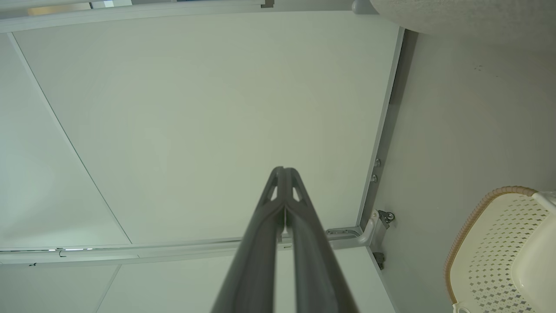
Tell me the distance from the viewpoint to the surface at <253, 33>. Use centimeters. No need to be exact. 63 cm
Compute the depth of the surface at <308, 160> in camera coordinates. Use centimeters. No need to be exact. 87 cm
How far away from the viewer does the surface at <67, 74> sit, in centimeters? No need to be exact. 65 cm
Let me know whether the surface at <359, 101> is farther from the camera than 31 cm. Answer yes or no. yes
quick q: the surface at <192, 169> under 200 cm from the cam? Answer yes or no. yes
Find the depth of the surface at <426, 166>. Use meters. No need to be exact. 0.67 m
